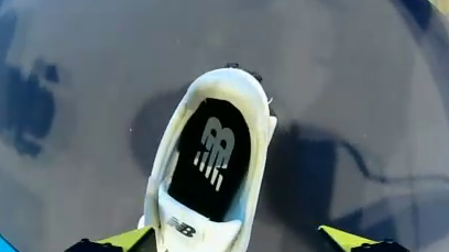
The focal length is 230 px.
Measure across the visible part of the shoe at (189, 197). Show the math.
Physical size ≈ 7.5 cm
Opposite edges: (146, 187), (254, 212)
Apparent size = √((254 − 146)² + (212 − 187)²) = 111 px
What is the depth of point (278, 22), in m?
0.235
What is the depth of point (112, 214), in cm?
23.8
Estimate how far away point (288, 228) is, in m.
0.247
